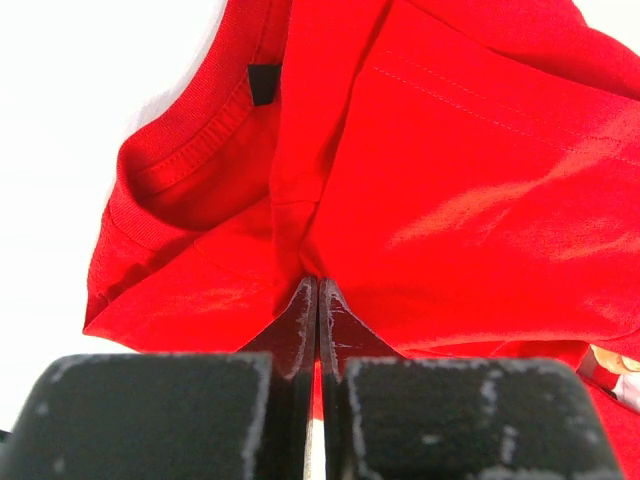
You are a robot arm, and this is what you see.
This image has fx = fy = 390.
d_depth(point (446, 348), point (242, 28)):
4.5 cm
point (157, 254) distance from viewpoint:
17.4 cm
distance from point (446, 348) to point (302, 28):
15.5 cm
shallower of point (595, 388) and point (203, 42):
point (203, 42)
